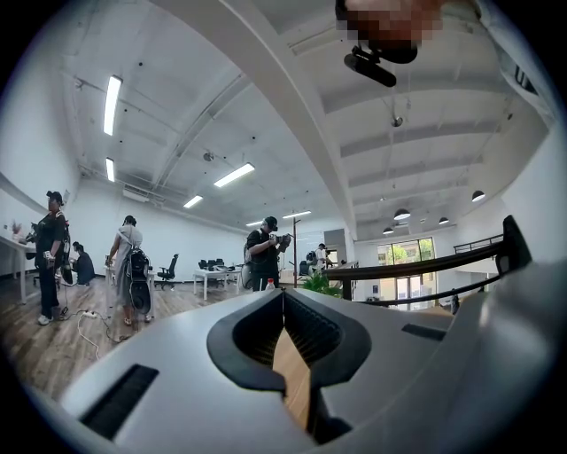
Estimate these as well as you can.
1. So how far away from us is the spot at pixel (214, 248) in this picture? (Unit: m) A rough figure will do. Number only.
5.7
2. The spot at pixel (185, 213) and the spot at pixel (241, 197): distance? (Unit: m) A rough figure will do. Number only.
2.3
3. At what distance from the camera does the spot at pixel (182, 189) appear? (Unit: m) A rough figure will do. Number only.
4.0
4. What's the depth of the spot at pixel (232, 130) in this frame? (Unit: m) A rough figure will do. Number only.
2.3
